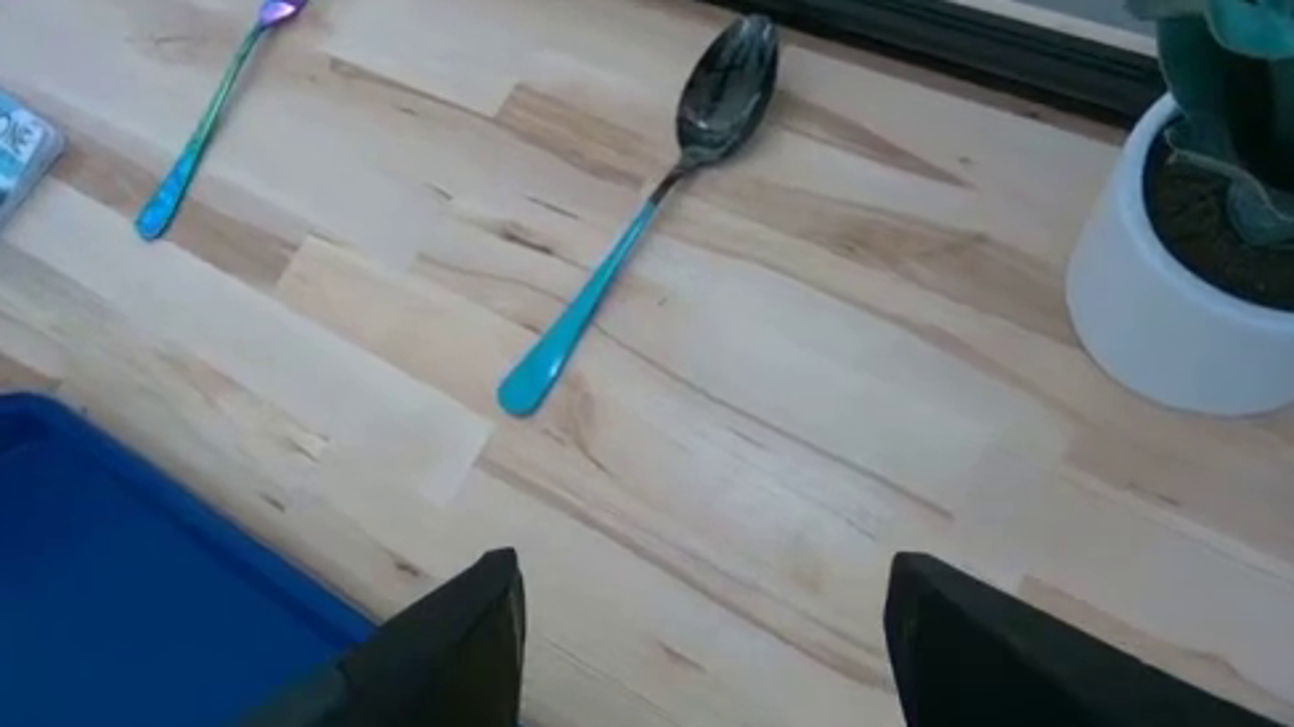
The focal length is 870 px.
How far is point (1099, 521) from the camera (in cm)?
31.1
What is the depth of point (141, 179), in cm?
48.2
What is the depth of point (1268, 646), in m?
0.287
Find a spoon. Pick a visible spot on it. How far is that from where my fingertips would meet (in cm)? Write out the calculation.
Where the fingertips would meet: at (718, 597), depth ~ 10.9 cm
Spoon: at (730, 91), depth ~ 38.1 cm
Ahead = object depth - fingertip depth = 38.1 - 10.9 = 27.2 cm
Right of the fingertips ~ 3.2 cm
Down from the fingertips ~ -17.7 cm
Total distance = sqrt(ahead**2 + right**2 + down**2) = sqrt(27.2**2 + 3.2**2 + (-17.7)**2) = 32.6 cm
